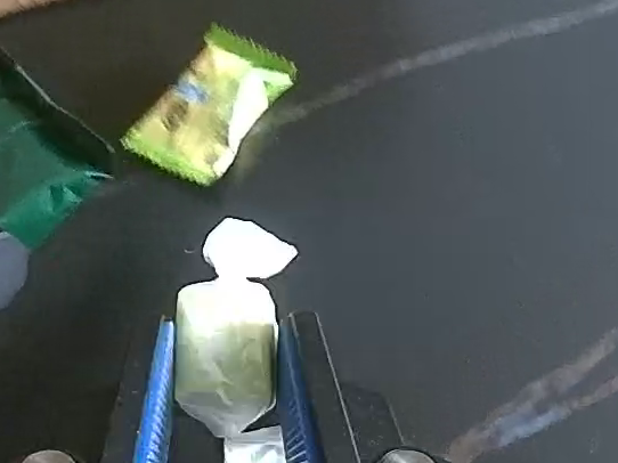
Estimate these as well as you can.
Prompt: If the camera pans steadily, which direction, left or right, makes the green packet at column 192, row 133 drop out of view soonest?
Response: right

Prompt: Which side of centre, left or right, is the only one the green packet at column 192, row 133 is absent from?
Response: right

